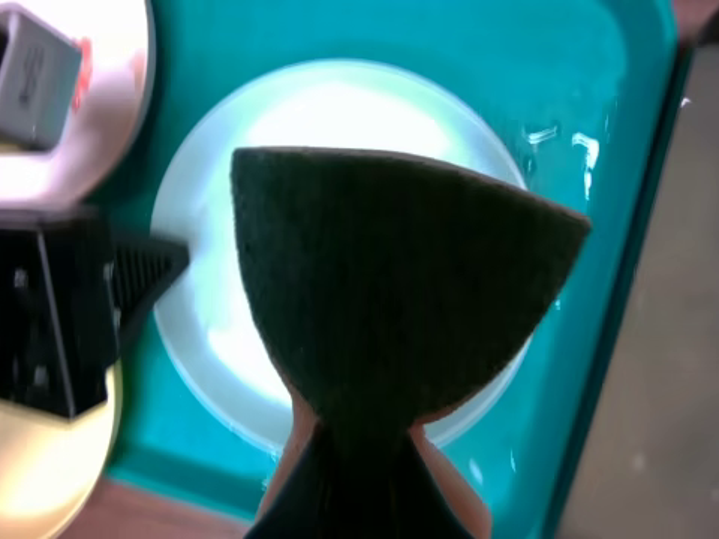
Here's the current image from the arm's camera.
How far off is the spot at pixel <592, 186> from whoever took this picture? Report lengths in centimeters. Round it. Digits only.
22
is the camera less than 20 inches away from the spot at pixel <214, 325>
Yes.
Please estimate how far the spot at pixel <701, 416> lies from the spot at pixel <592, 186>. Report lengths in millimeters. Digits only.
117
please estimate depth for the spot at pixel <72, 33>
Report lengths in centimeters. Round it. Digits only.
25
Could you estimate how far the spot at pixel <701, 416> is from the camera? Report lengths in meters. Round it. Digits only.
0.22
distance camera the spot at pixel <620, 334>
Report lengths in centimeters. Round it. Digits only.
22
